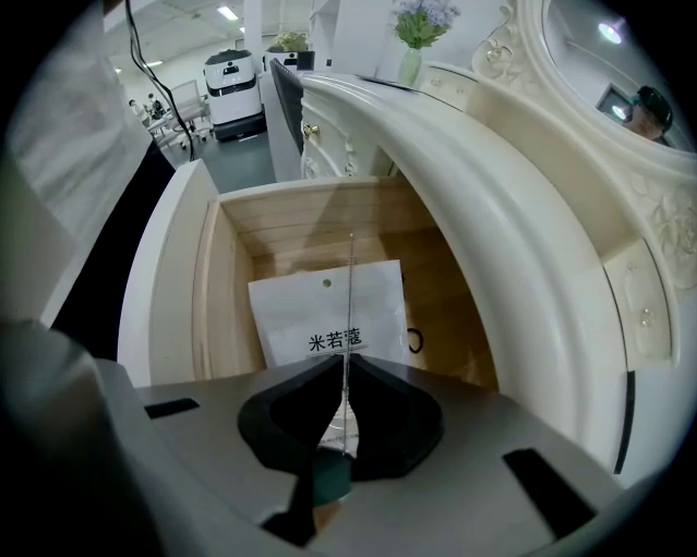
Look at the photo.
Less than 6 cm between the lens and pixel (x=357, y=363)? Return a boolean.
False

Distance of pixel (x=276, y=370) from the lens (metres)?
0.08 m.

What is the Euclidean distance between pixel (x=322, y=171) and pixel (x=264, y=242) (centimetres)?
22 cm.

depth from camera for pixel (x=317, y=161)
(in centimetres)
29 cm.

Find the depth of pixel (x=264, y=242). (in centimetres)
15 cm.

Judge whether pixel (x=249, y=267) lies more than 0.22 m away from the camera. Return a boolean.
False

